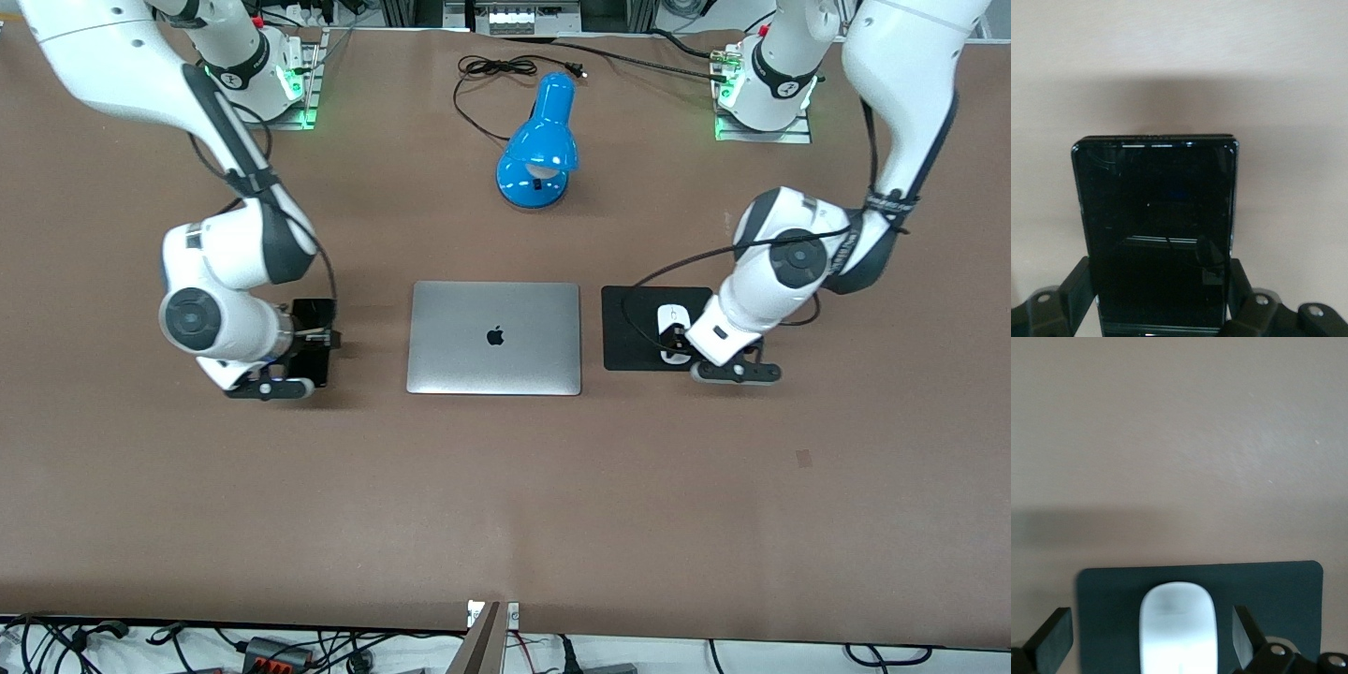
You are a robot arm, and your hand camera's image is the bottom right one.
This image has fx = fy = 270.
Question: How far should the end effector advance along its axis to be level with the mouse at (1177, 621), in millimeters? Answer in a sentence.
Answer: The axial distance from the jaws to the mouse at (1177, 621) is 42 millimeters.

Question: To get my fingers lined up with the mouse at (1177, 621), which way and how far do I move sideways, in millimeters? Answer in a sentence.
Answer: The lateral move that lines the hand up with the mouse at (1177, 621) is 15 millimeters right.

